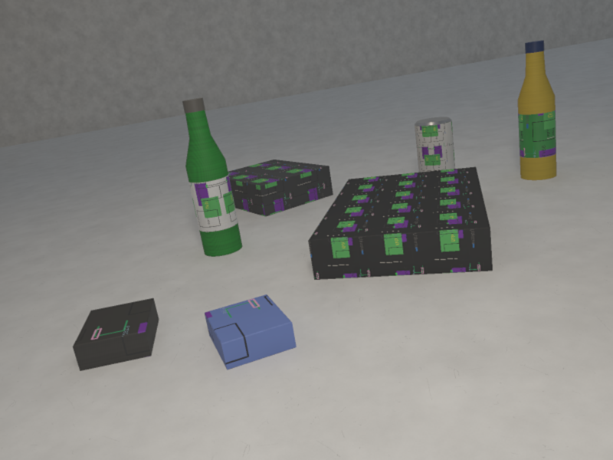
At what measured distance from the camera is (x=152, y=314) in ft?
2.042

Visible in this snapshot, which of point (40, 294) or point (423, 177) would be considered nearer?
point (40, 294)

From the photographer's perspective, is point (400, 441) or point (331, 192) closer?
point (400, 441)

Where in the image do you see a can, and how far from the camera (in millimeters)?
(434,144), 1002 millimeters

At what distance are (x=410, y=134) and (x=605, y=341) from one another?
124.4 centimetres

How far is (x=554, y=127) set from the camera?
96.5cm

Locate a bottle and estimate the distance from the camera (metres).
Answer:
[210, 185], 0.819 metres

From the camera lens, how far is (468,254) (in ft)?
2.132

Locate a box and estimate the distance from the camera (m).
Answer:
(117, 334), 0.570 m

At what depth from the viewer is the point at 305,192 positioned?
1.068 m

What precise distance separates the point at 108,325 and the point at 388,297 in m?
0.302

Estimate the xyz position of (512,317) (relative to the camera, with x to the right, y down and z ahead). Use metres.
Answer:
(0.197, 0.084, 0.541)

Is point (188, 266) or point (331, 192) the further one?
point (331, 192)

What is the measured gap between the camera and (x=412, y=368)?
484 millimetres

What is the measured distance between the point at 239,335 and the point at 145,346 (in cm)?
11.1

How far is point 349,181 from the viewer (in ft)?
3.147

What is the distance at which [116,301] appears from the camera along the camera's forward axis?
73.7cm

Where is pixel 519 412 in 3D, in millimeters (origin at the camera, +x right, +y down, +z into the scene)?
(154, 132, 409)

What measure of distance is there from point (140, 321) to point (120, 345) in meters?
0.034

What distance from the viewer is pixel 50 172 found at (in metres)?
2.080
